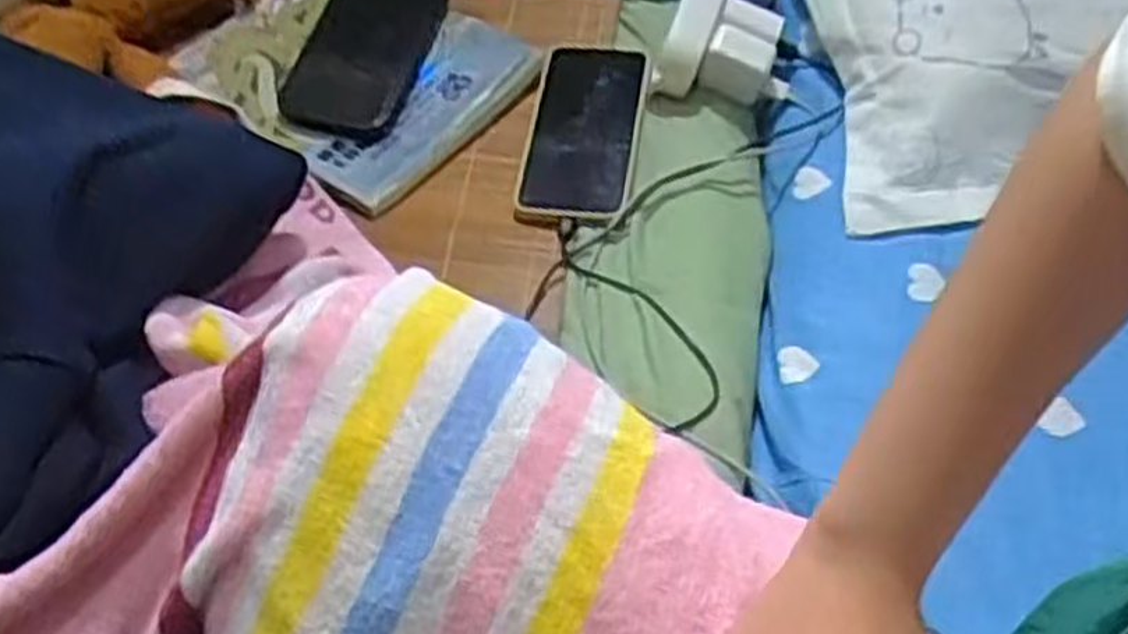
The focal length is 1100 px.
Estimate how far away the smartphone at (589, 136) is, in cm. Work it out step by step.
Opposite edges: (597, 48), (566, 225)
Actual span across the line of sight: about 12.8 cm
Span in pixels = sqrt((597 - 566)^2 + (225 - 48)^2) = 180 px
Depth = focal length * actual span / span in pixels = 1100 * 12.8 / 180 = 78.2 cm
